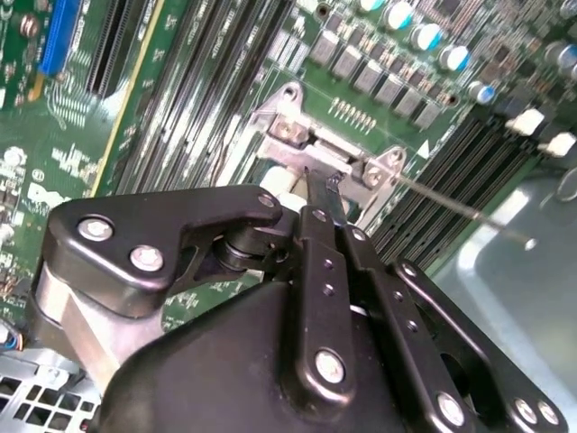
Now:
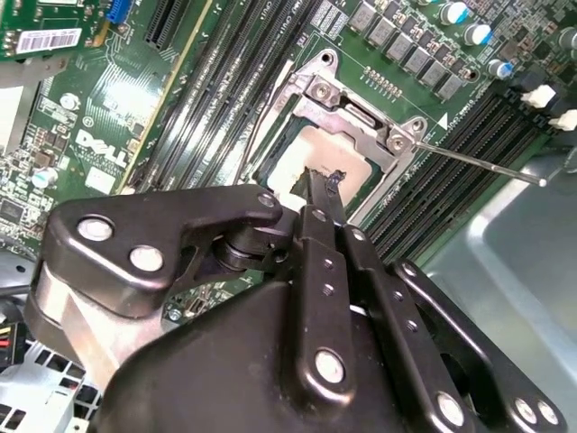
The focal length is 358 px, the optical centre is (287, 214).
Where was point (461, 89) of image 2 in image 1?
[440, 116]
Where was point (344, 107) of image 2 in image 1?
[313, 144]
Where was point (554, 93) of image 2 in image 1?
[541, 118]
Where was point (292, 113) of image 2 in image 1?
[256, 154]
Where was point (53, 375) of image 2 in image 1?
[33, 429]
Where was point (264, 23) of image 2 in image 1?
[216, 60]
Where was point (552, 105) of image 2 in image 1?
[540, 131]
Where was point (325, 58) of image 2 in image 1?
[287, 92]
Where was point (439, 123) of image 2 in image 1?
[419, 152]
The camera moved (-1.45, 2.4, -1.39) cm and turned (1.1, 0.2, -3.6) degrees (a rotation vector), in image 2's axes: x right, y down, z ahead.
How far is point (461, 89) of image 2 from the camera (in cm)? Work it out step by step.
In image 1: (440, 116)
Lens distortion: small
Without the rotation = (440, 116) rotated by (-1.1, -0.2, 3.6) degrees = (443, 133)
Shift in y = 133 - 89 = 44 px
Pixels from centre = 133 - 214 = -81 px
Depth = (focal length × move down - pixels from centre × move ahead) / shift = (358 × 2.4 - (-81) × (-1.39)) / 44 = (859.2 - 112.59) / 44 = 746.61 / 44 = 17.0 cm
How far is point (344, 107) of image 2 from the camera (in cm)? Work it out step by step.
In image 1: (313, 144)
Lens distortion: small
Without the rotation = (313, 144) rotated by (-1.1, -0.2, 3.6) degrees = (316, 153)
Shift in y = 153 - 107 = 46 px
Pixels from centre = 153 - 214 = -61 px
Depth = (focal length × move down - pixels from centre × move ahead) / shift = (358 × 2.4 - (-61) × (-1.39)) / 46 = (859.2 - 84.79) / 46 = 774.41 / 46 = 16.8 cm
